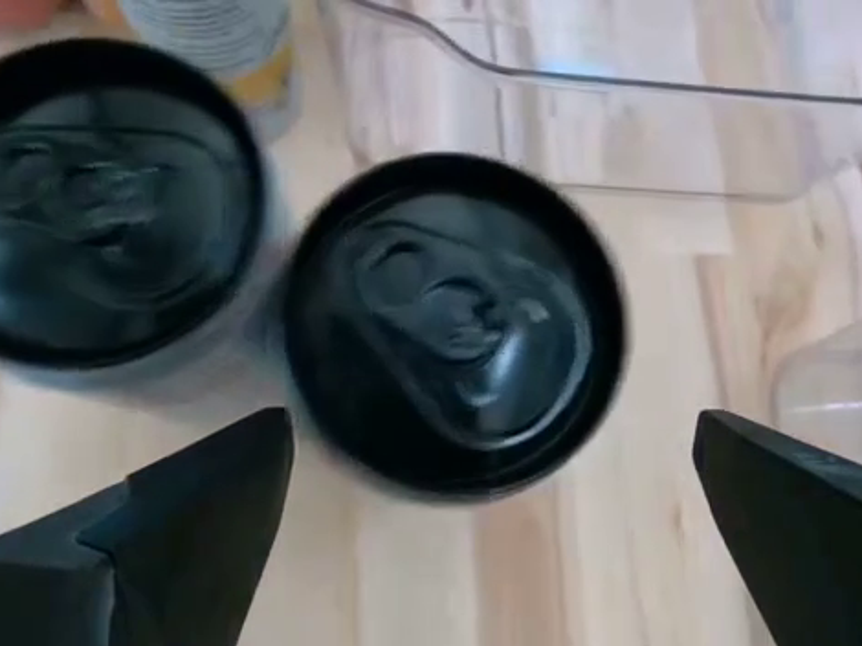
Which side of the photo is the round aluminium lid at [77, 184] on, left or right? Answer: left
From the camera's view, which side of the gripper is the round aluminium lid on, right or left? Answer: left
